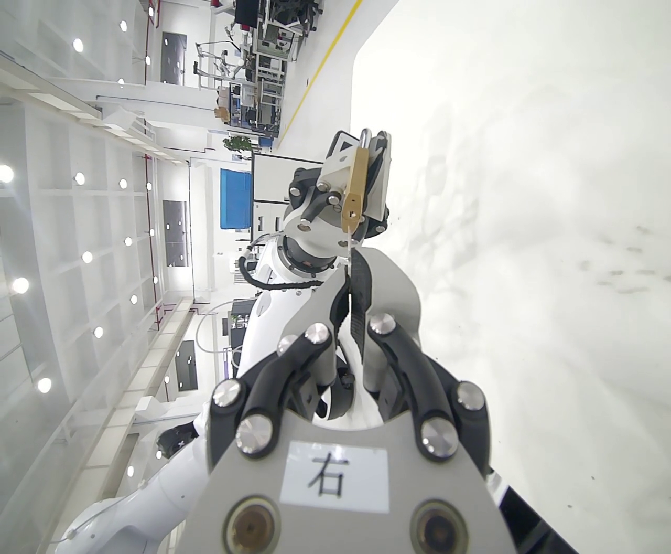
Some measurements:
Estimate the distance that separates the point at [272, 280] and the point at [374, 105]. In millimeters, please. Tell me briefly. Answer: Roughly 350 millimetres.
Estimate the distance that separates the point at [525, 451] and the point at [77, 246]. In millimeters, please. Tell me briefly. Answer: Roughly 5059 millimetres.
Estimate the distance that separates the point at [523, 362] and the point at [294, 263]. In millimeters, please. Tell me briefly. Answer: Roughly 230 millimetres.
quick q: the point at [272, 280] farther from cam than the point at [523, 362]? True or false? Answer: true
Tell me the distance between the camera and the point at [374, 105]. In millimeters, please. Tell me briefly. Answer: Maybe 430 millimetres.
